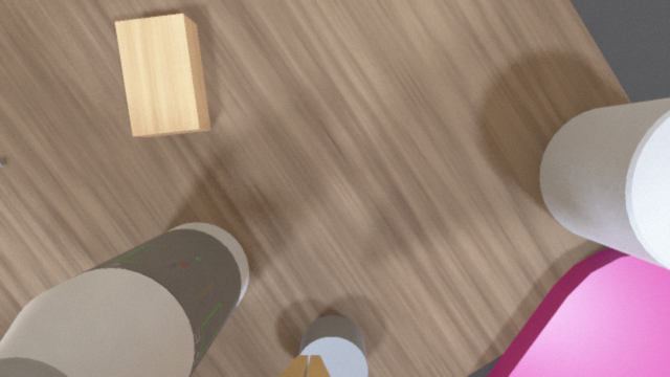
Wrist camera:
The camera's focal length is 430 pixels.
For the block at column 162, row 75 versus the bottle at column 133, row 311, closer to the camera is the bottle.
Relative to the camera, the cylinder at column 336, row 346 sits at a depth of 7 inches.
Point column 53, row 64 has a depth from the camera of 7 inches.
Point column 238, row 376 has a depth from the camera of 8 inches.
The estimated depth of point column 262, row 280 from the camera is 8 inches.
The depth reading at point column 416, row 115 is 7 inches.
